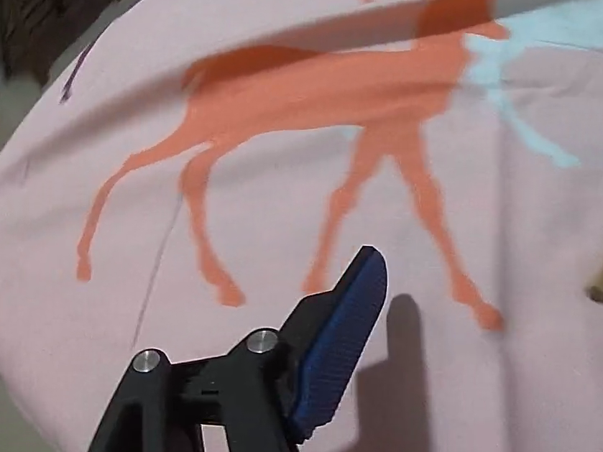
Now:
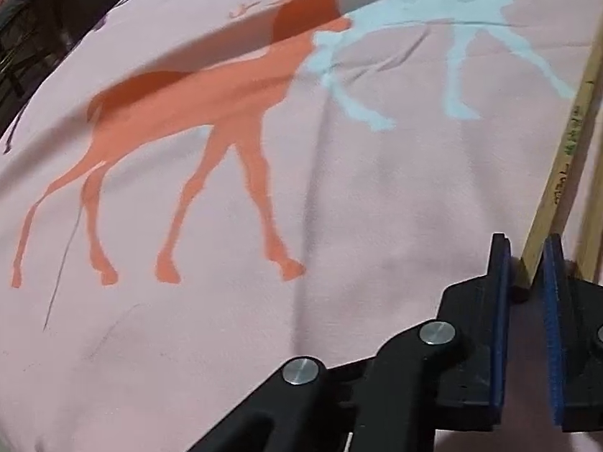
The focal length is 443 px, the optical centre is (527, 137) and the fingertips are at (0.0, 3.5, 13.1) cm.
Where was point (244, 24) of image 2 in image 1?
[386, 9]
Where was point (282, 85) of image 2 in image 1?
[441, 94]
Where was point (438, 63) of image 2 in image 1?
out of view
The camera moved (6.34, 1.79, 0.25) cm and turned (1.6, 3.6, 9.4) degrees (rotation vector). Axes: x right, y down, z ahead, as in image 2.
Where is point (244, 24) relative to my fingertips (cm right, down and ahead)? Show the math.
In image 1: (386, 9)
Lens distortion: too large to triangulate
Depth ~ 20.2 cm
Right of the camera ~ -15.6 cm
Down from the camera ~ -6.3 cm
Offset = (right, down, depth) - fingertips = (-15.6, -6.3, 20.2) - (0.0, 3.5, 13.1) = (-15.6, -9.8, 7.1) cm
Would the fingertips close on that exact spot? no
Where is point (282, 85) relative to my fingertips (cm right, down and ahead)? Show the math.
In image 1: (441, 94)
Lens distortion: too large to triangulate
Depth ~ 18.3 cm
Right of the camera ~ -11.4 cm
Down from the camera ~ -2.4 cm
Offset = (right, down, depth) - fingertips = (-11.4, -2.4, 18.3) - (0.0, 3.5, 13.1) = (-11.4, -5.9, 5.2) cm
Would the fingertips close on that exact spot? no
